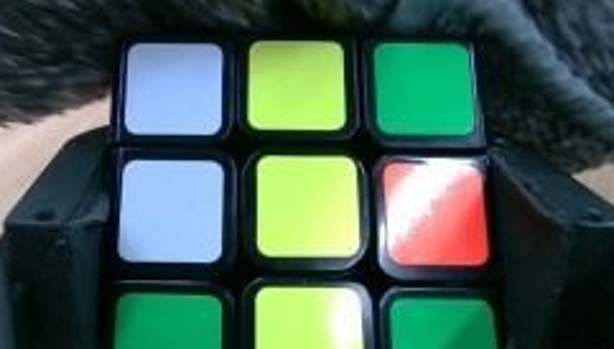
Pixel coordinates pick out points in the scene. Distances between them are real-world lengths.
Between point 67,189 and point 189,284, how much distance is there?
2.3cm

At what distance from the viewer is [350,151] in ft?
0.294

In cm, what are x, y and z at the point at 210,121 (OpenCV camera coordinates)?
(-1.6, -0.9, 8.7)

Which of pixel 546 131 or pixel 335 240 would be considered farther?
pixel 546 131

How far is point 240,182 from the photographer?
0.087m

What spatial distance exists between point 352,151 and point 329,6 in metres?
0.026

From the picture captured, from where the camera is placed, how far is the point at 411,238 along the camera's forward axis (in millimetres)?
87

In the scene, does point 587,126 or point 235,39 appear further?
point 587,126

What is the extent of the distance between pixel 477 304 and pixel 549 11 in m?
0.052

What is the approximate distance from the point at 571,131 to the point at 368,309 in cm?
5.9

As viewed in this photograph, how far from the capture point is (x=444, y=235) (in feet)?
0.286

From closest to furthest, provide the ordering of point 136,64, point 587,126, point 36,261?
1. point 36,261
2. point 136,64
3. point 587,126

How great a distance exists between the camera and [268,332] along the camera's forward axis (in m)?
0.081

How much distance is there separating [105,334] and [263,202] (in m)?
0.031

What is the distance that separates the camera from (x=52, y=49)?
10.0cm

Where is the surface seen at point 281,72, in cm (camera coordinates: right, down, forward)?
(-0.4, -1.6, 8.9)

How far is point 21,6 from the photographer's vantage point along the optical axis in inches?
3.63

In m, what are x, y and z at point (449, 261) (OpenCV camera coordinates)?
(0.021, 0.013, 0.086)

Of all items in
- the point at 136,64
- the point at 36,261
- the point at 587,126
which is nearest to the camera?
the point at 36,261

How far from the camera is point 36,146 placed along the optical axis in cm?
24.6

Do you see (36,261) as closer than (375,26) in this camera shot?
Yes

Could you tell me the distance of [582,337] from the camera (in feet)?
0.251

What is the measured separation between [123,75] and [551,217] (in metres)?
0.065
